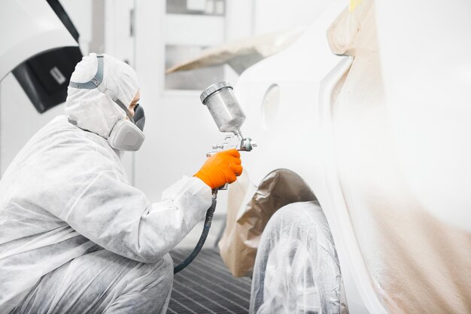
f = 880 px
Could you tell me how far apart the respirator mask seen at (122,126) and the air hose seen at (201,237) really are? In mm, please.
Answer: 370 millimeters
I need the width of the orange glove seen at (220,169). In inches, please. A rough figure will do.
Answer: 3 inches
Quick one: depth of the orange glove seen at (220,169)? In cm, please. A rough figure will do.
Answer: 230 centimeters
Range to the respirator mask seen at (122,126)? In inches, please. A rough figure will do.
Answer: 92 inches
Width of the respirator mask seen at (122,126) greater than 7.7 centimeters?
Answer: yes
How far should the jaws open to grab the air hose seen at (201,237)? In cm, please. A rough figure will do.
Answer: 2 centimeters
